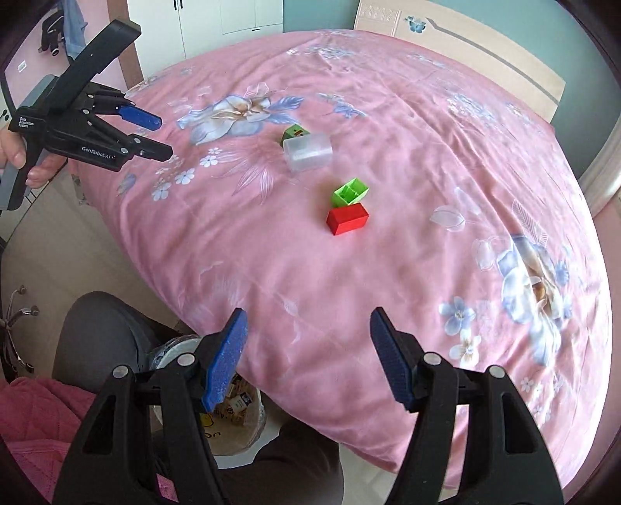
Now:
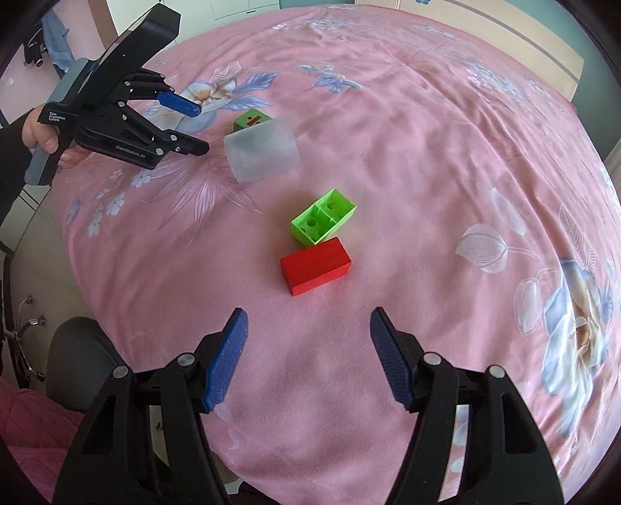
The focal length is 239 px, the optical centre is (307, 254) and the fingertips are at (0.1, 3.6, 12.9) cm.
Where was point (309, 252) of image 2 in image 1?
[344, 209]
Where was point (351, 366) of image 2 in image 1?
[372, 273]
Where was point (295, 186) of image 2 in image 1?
[329, 176]
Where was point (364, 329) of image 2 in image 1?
[377, 255]
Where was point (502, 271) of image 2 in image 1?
[461, 231]
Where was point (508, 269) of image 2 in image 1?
[465, 231]
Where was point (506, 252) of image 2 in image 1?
[464, 222]
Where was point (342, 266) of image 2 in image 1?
[364, 216]
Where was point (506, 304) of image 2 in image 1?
[466, 251]
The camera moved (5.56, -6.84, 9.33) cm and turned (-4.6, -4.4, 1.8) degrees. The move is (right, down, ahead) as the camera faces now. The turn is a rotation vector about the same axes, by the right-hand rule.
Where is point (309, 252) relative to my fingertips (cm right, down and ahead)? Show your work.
Same point in image 1: (344, 209)
Lens distortion: small
Corrected for the turn = (344, 209) rotated by (4.6, 4.4, -1.8) degrees = (362, 186)
Parallax in y = 186 - 252 = -66 px
Pixels from centre = 186 - 254 = -68 px
Depth = (focal length * move down - pixels from centre * move ahead) / parallax = (239 * (-6.84) - (-68) * 9.33) / (-66) = (-1634.76 - (-634.44)) / (-66) = -1000.32 / (-66) = 15.2 cm
Right of the camera = (x - centre x) * depth / focal length = (309 - 307) * 15.2 / 239 = 0.1 cm
Down from the camera = (y - centre y) * depth / focal length = (252 - 254) * 15.2 / 239 = -0.1 cm
From the fingertips = (right, down, depth) - fingertips = (0.1, -0.1, 15.2) - (0.1, 3.6, 12.9) = (0.0, -3.7, 2.3) cm
Is that point where the fingertips would close? no
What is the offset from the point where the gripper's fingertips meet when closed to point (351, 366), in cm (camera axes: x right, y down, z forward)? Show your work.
Same point in image 1: (372, 273)
Lens distortion: too large to triangulate
Estimated depth: about 13.0 cm
Right of the camera: about 2.6 cm
Down from the camera: about 6.7 cm
From the fingertips = (right, down, depth) - fingertips = (2.6, 6.7, 13.0) - (0.1, 3.6, 12.9) = (2.5, 3.1, 0.1) cm
Is that point where the fingertips would close? no
